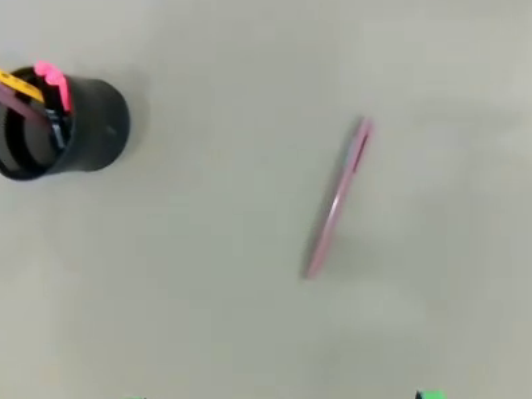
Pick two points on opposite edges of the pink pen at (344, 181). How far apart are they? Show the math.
Real size ≈ 13.8 cm
Edges: (309, 277), (368, 118)
Apparent size = √((368 - 309)² + (277 - 118)²) = 170 px
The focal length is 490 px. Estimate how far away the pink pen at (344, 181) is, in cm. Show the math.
Distance from the camera = focal length × real size / apparent size = 490 × 13.8 / 170 = 39.8 cm
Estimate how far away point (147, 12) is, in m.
0.37
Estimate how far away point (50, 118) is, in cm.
33.4
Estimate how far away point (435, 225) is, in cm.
38.7
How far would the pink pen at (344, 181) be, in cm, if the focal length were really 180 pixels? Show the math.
Distance from the camera = focal length × real size / apparent size = 180 × 13.8 / 170 = 14.6 cm
